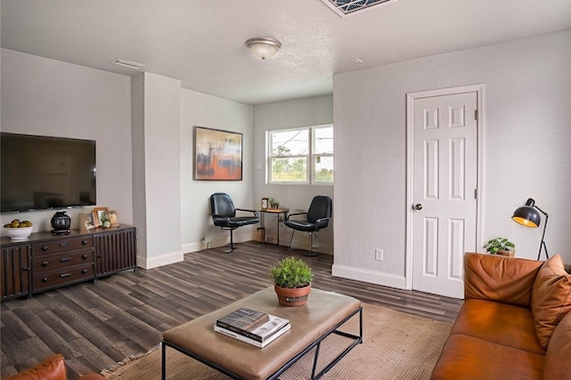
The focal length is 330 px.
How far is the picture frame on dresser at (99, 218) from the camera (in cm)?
419.5
